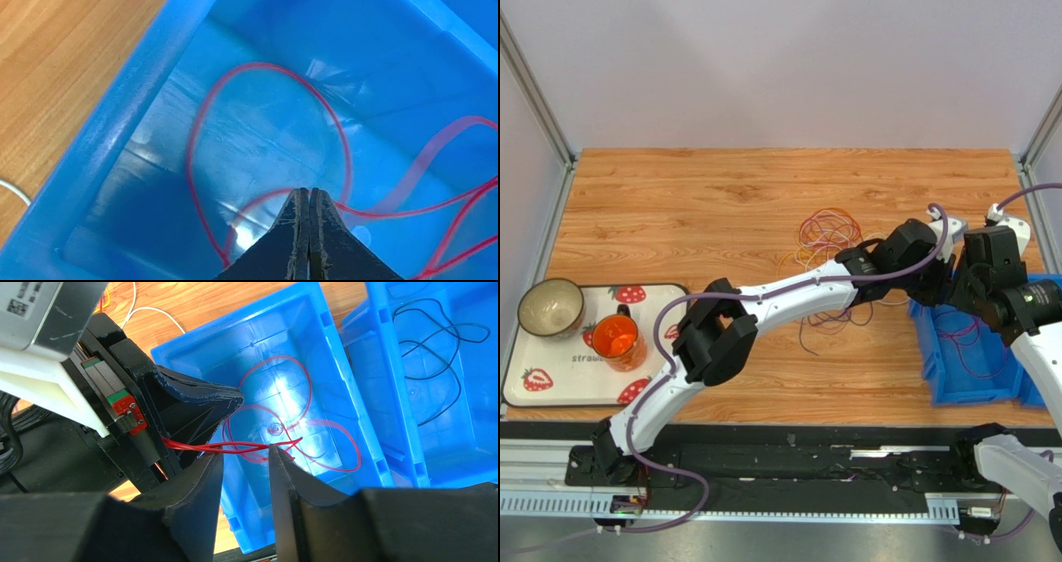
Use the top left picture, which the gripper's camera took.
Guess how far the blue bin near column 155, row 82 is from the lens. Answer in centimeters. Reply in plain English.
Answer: The z-distance from the camera to the blue bin near column 155, row 82 is 13.8 cm.
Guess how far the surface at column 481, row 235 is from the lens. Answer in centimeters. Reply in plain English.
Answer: The z-distance from the camera to the surface at column 481, row 235 is 27.9 cm.
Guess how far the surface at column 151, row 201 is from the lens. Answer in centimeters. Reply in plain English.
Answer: The z-distance from the camera to the surface at column 151, row 201 is 24.1 cm.
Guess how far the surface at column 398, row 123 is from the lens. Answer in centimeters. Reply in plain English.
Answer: The z-distance from the camera to the surface at column 398, row 123 is 26.3 cm.
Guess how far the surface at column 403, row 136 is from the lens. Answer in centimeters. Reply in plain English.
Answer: The z-distance from the camera to the surface at column 403, row 136 is 27.5 cm.
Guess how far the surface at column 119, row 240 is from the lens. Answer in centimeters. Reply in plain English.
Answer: The z-distance from the camera to the surface at column 119, row 240 is 23.5 cm.
